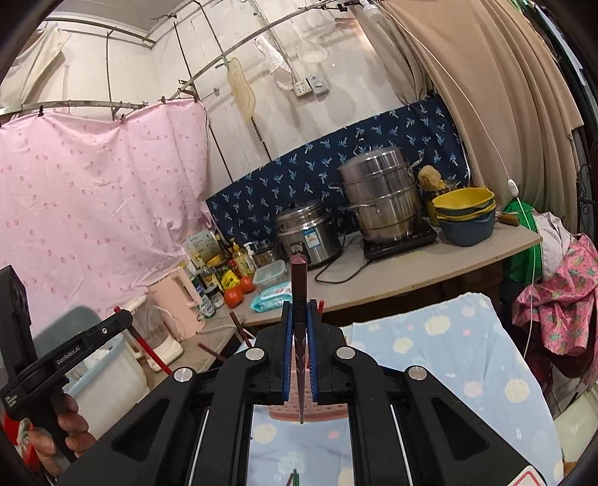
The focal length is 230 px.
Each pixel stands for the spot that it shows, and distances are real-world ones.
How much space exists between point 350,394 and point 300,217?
882 mm

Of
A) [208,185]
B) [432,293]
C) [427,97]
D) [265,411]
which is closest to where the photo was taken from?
[265,411]

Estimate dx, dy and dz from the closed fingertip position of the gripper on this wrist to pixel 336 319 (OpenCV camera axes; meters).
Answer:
(0.109, 0.174, 0.557)

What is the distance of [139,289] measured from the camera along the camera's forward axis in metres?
0.770

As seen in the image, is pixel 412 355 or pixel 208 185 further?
pixel 208 185

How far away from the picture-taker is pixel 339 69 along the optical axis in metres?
0.957

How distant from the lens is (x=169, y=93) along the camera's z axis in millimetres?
1086

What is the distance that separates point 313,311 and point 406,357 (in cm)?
39.0

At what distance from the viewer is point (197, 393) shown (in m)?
0.059

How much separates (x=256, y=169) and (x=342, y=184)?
55.0cm

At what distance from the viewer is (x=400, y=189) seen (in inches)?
27.77

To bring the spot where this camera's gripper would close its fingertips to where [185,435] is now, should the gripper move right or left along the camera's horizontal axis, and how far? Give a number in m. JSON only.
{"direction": "left", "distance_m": 0.033}

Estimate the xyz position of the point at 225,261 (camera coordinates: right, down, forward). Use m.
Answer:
(-0.380, 0.049, 1.132)

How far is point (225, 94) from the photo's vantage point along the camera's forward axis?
1.127 m

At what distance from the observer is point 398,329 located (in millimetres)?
475

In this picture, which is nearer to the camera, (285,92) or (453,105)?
(453,105)

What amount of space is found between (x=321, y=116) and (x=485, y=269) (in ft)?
3.462

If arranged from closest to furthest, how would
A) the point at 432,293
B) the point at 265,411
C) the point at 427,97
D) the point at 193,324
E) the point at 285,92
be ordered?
the point at 265,411, the point at 432,293, the point at 193,324, the point at 427,97, the point at 285,92

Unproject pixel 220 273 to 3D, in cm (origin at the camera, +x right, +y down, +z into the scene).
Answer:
(-40.3, 10.9, 111.2)

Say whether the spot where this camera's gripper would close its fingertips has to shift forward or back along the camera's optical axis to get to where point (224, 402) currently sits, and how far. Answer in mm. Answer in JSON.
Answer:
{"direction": "back", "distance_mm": 78}

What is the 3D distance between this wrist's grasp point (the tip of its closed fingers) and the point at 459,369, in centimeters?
37.0

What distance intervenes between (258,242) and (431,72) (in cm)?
130.9

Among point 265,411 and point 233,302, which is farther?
point 233,302

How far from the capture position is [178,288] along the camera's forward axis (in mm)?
731

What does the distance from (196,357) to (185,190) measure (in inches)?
34.91

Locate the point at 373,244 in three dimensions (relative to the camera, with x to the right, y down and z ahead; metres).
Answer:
(0.272, -0.026, 0.833)

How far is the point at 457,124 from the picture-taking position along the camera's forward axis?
0.736 meters
